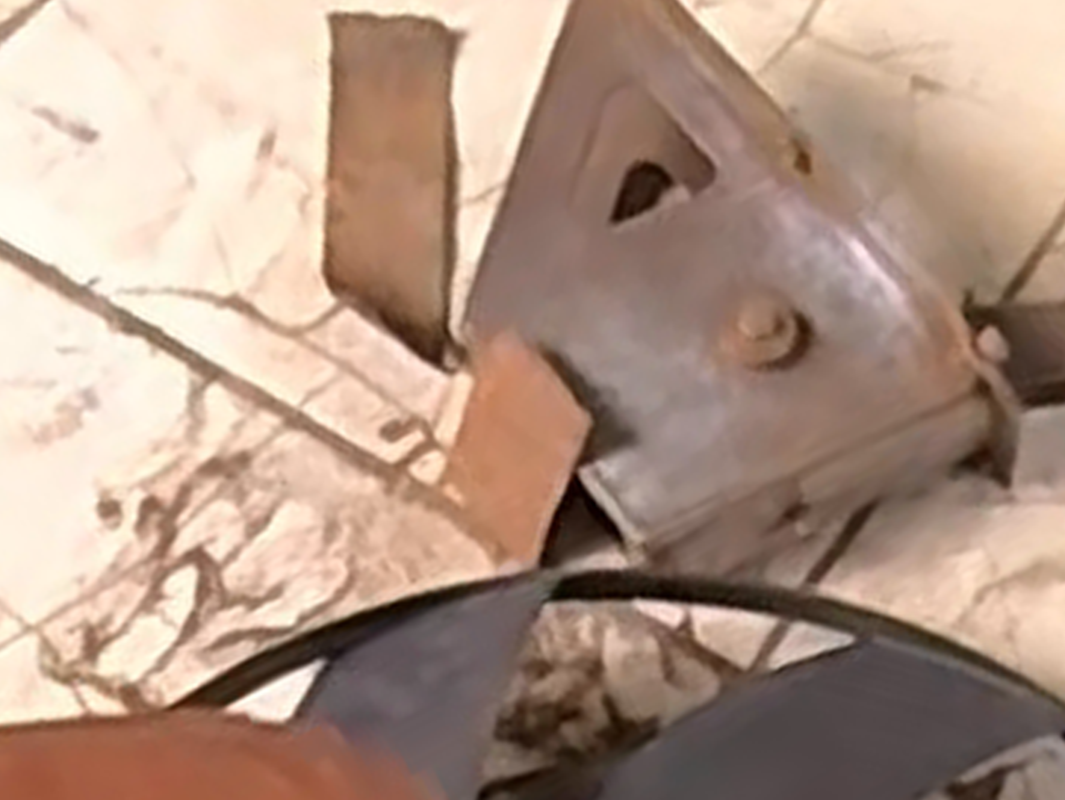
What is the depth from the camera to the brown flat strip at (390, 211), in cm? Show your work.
Edge pixels: (418, 15), (407, 349)
True size across the view ≈ 13.4 cm
Apparent size = √((418 - 407)² + (349 - 15)²) = 334 px
Focal length ≈ 2170 px
Distance from the camera = focal length · true size / apparent size = 2170 · 13.4 / 334 = 87.1 cm
